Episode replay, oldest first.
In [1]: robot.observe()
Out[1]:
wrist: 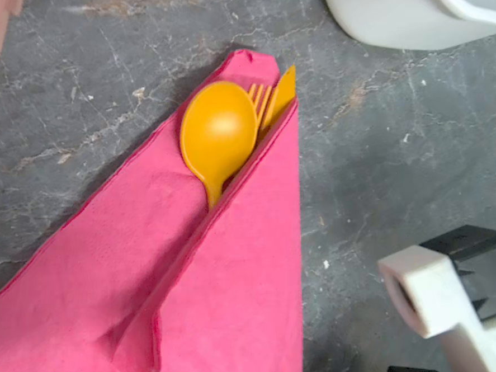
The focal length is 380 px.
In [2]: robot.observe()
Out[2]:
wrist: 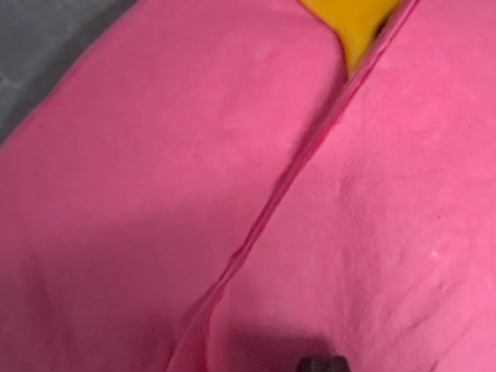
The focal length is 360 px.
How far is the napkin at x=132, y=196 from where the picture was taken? Roughly 8.3 centimeters.
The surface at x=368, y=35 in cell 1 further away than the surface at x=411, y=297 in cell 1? Yes.
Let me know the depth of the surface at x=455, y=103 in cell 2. 9.1 centimeters.
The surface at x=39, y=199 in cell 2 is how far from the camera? That's 8.1 centimeters.
